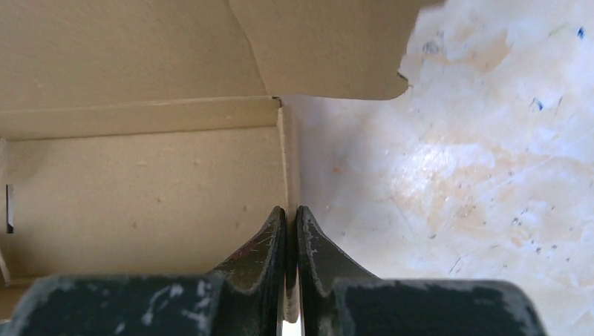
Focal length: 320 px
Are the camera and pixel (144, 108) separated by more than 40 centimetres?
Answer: Nope.
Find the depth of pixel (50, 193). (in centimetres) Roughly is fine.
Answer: 19 centimetres.
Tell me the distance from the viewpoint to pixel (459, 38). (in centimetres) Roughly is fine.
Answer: 15 centimetres.
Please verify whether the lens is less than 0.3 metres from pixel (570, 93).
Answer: Yep.
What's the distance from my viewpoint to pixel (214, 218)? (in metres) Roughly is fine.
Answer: 0.19 metres.
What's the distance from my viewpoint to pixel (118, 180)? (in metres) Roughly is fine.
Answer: 0.19 metres.
